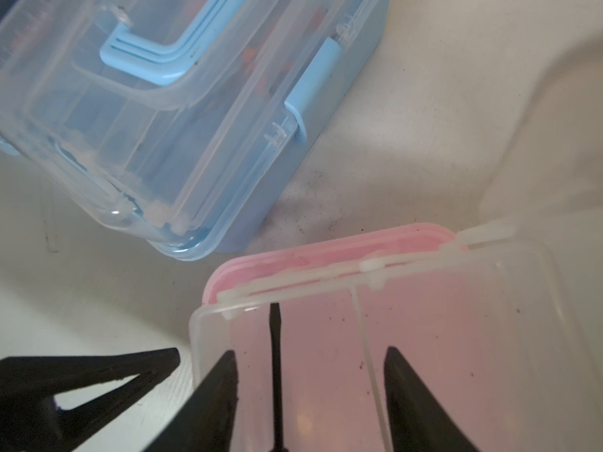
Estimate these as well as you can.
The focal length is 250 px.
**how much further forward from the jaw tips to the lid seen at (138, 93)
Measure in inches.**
About 2.6in.

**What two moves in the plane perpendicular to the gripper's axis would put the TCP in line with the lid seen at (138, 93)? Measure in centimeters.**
To line the gripper up with the lid seen at (138, 93) in its own frame, it should move 7.6cm to the left and 8.6cm up.

